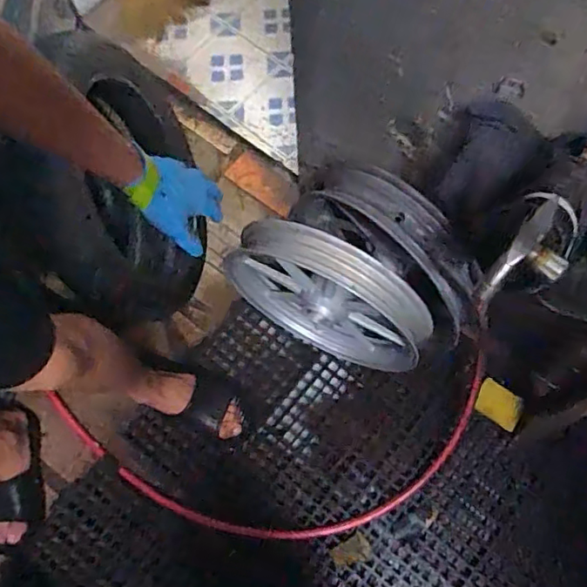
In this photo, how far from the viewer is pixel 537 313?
3.353 feet

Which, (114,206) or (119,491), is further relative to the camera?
(119,491)

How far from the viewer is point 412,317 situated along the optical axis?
0.884 metres

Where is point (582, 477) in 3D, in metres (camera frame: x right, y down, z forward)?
(0.540, 0.344, 0.979)

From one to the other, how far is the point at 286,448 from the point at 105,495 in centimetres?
37.4

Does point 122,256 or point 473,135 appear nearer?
point 473,135

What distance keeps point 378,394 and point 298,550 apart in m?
0.346

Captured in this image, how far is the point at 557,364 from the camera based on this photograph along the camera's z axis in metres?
1.023

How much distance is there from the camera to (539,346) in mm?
1035

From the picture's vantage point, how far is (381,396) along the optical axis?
3.673ft

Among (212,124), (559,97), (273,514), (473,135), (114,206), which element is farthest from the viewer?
(212,124)

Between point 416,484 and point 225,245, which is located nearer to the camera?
point 416,484

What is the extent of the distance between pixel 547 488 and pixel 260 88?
1.117 meters

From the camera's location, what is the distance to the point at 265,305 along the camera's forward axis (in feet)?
3.658

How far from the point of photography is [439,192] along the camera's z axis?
2.668ft

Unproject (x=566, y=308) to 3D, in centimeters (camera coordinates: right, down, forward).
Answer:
(36.0, 2.1, 71.0)

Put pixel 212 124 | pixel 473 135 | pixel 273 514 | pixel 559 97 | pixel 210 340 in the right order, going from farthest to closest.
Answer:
pixel 212 124 > pixel 210 340 > pixel 273 514 > pixel 473 135 > pixel 559 97

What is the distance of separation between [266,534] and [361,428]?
279 mm

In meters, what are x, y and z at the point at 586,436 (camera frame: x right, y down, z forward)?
(0.552, 0.270, 0.992)

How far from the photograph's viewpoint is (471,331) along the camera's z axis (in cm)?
108.0

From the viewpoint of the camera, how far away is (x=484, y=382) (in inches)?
42.23

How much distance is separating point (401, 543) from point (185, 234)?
27.87 inches

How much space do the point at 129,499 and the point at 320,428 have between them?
0.409 metres
